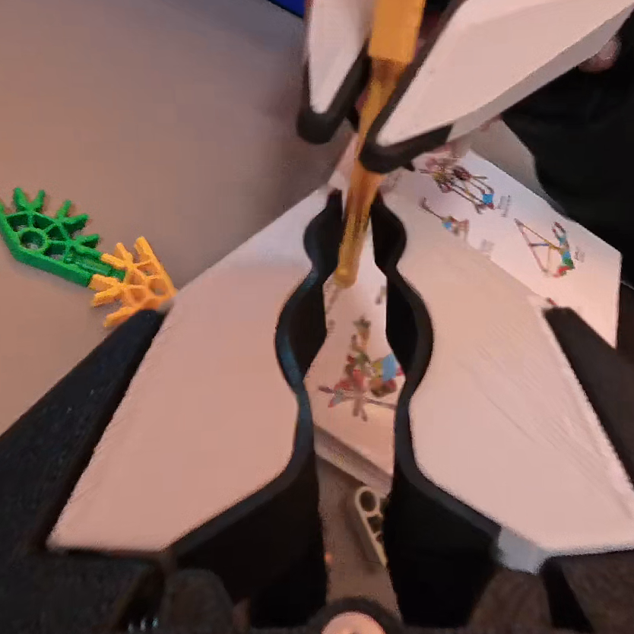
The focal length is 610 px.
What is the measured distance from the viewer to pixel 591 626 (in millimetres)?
58

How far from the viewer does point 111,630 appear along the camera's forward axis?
6.1 cm

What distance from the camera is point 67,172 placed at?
0.682ft

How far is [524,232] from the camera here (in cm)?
29.7

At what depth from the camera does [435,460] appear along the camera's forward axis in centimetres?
7.3

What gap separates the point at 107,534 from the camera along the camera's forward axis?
0.069 m
